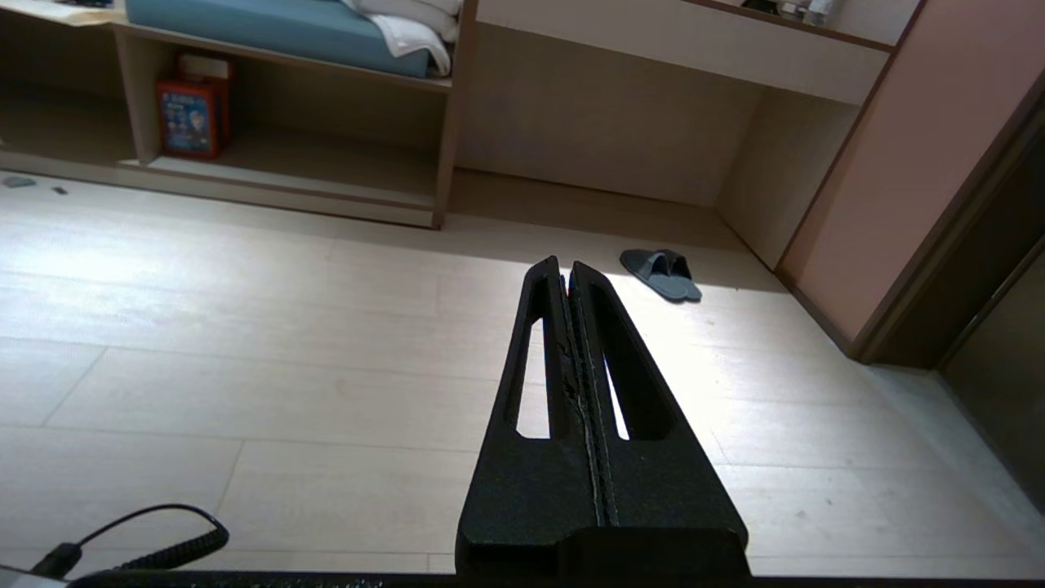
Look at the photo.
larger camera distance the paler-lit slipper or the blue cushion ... The paler-lit slipper
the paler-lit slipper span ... 0.25 meters
